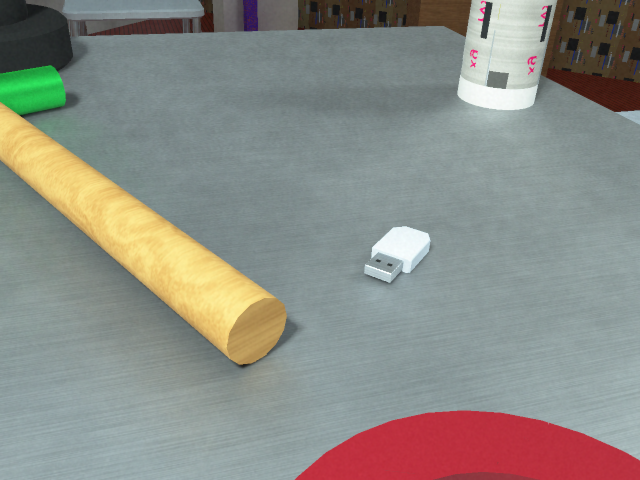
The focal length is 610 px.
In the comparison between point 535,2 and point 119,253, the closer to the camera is point 119,253.
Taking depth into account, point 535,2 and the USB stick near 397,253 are 24.2 cm apart.
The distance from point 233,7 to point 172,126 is 300.1 cm.
